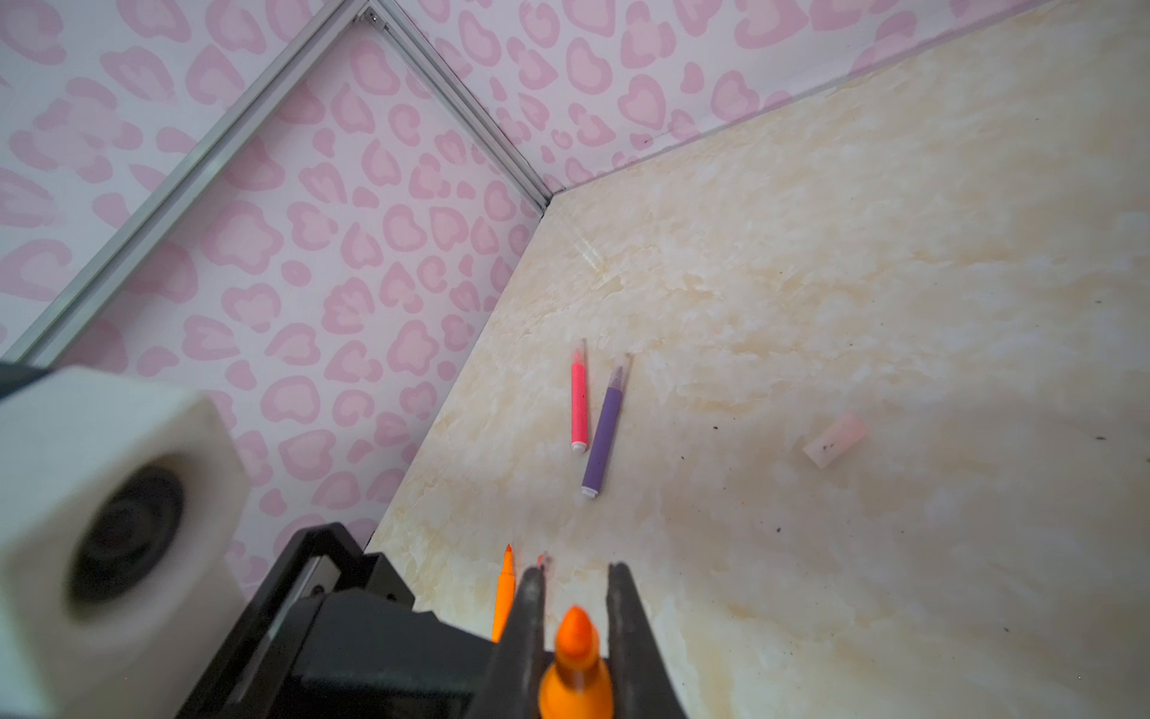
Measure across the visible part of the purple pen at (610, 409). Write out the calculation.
Actual size ≈ 14.0 cm
Edges: (588, 497), (624, 354)
Size in the image = √((624 - 588)² + (497 - 354)²) = 147 px
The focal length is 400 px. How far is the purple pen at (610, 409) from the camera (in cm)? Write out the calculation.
Depth = focal length · actual size / size in the image = 400 · 14.0 / 147 = 38.1 cm
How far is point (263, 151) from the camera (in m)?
0.54
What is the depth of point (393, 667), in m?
0.09
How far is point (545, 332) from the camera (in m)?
0.54
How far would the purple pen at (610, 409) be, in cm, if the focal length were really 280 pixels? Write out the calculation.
Depth = focal length · actual size / size in the image = 280 · 14.0 / 147 = 26.7 cm
